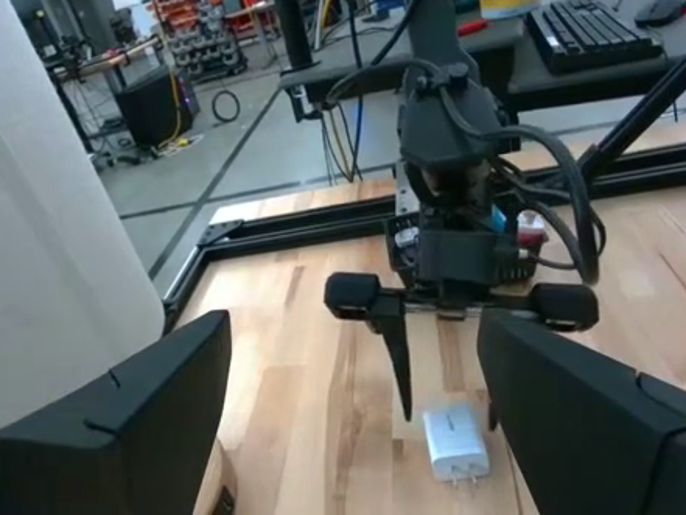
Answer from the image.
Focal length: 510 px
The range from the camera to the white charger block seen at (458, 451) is 35 cm.
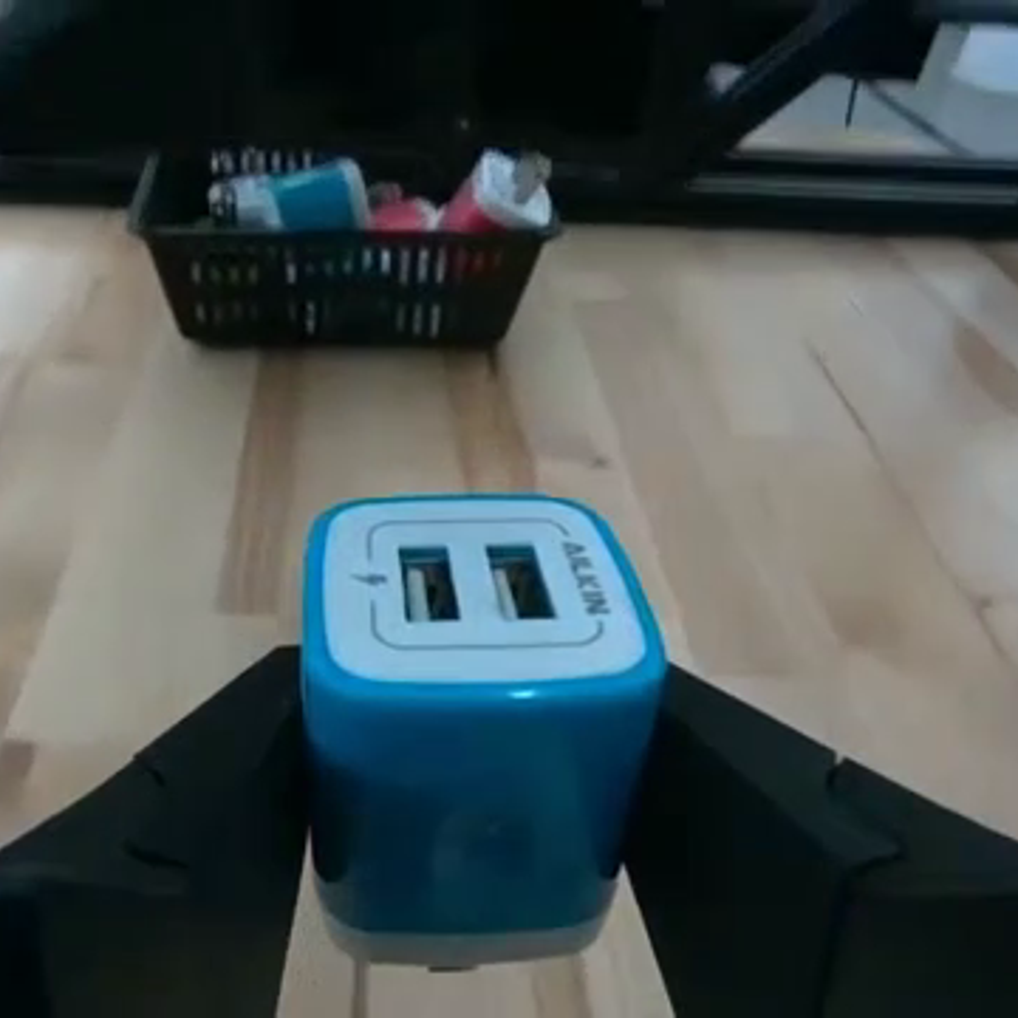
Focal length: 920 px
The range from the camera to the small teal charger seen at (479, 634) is 8 cm.
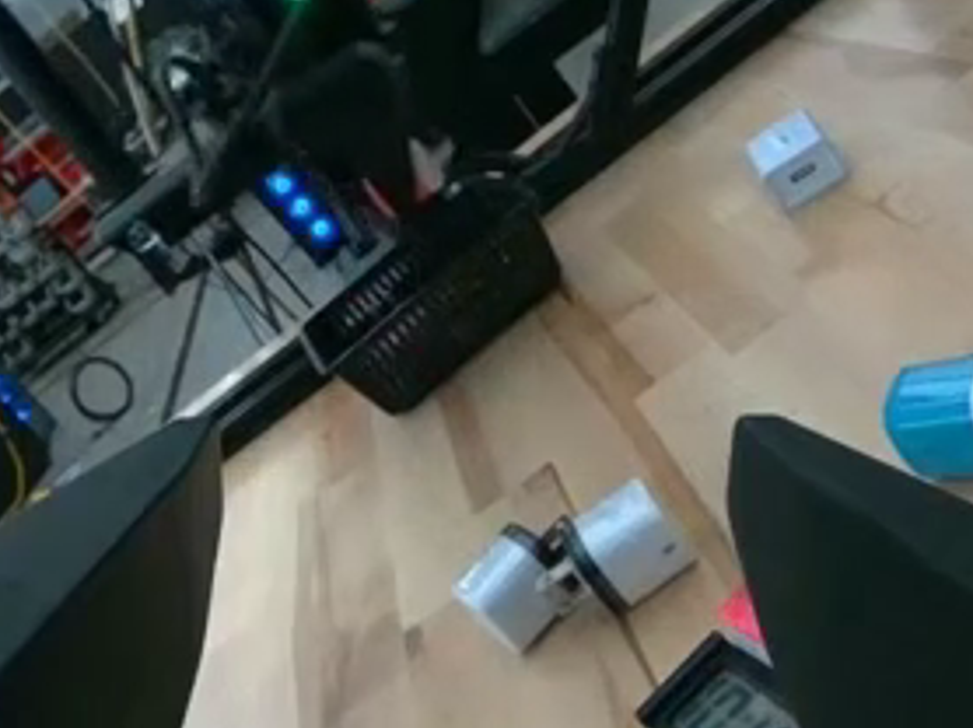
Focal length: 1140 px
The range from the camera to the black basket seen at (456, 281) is 62 cm.
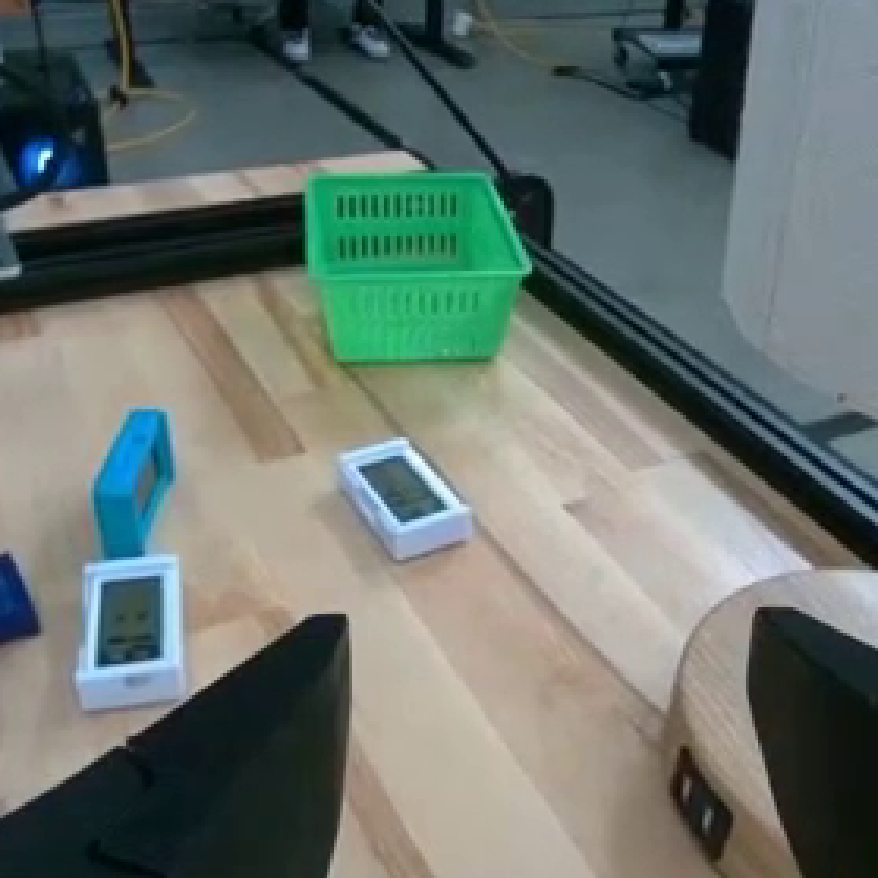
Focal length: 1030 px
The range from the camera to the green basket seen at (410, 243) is 64 cm.
